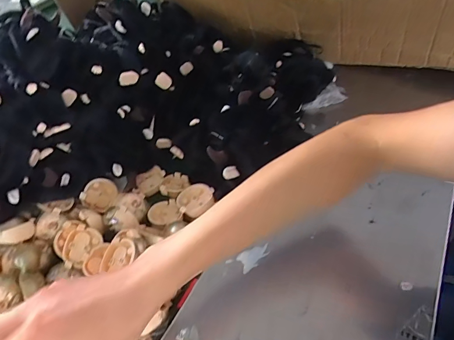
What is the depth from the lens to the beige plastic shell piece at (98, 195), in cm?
51.1
